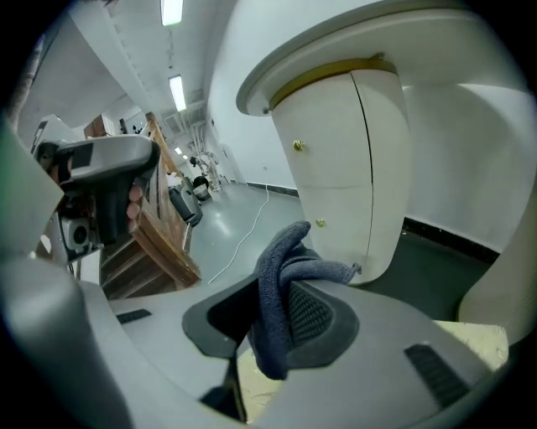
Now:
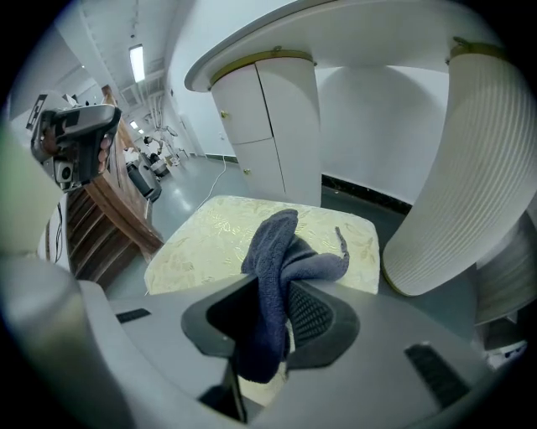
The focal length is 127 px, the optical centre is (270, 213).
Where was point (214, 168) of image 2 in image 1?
[256, 197]
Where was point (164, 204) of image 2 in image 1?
[204, 229]
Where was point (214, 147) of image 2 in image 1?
[256, 176]
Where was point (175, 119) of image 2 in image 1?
[217, 148]
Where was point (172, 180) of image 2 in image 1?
[213, 205]
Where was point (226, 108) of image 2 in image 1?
[302, 137]
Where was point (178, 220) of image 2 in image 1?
[217, 254]
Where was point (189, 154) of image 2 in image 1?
[229, 181]
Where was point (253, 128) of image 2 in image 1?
[346, 169]
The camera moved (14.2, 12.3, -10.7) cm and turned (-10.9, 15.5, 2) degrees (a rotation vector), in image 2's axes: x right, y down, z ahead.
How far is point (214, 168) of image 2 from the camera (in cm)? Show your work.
Match in image 1: (256, 197)
Lens distortion: small
Without the rotation = (256, 197) rotated by (10.9, -15.5, -2) degrees = (216, 170)
Disparity in x = 216 - 214 = 2 px, too small to triangulate
Depth ≈ 183.3 cm
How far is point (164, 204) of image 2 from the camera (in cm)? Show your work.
Match in image 1: (204, 229)
Lens distortion: too large to triangulate
Depth ≈ 142.1 cm
